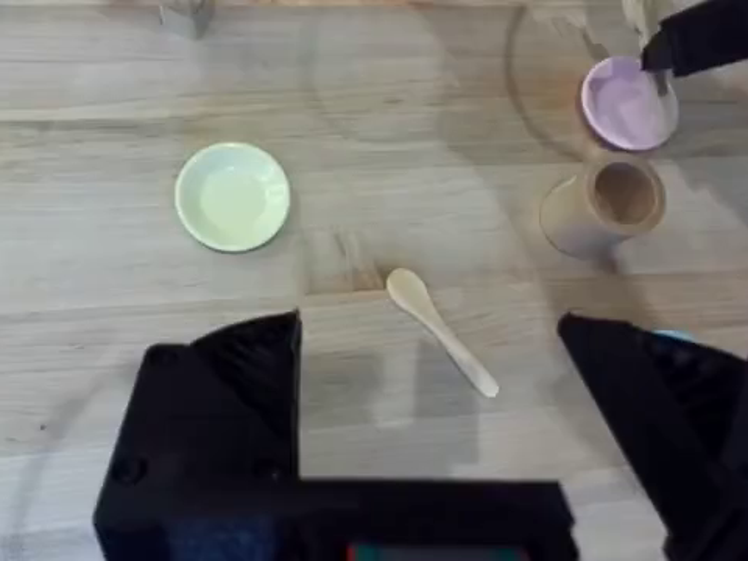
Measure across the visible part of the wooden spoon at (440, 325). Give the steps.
True size ≈ 10.9 cm
Opposite edges: (390, 273), (497, 384)
Apparent size = √((497 − 390)² + (384 − 273)²) = 154 px
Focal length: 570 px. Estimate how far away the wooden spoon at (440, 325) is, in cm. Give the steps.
Distance = focal length × true size ÷ apparent size = 570 × 10.9 ÷ 154 = 40.3 cm
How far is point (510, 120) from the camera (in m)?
0.444
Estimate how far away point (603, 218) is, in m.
0.371
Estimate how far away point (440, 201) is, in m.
0.425
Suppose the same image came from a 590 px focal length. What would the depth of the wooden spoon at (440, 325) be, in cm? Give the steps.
Distance = focal length × true size ÷ apparent size = 590 × 10.9 ÷ 154 = 41.8 cm
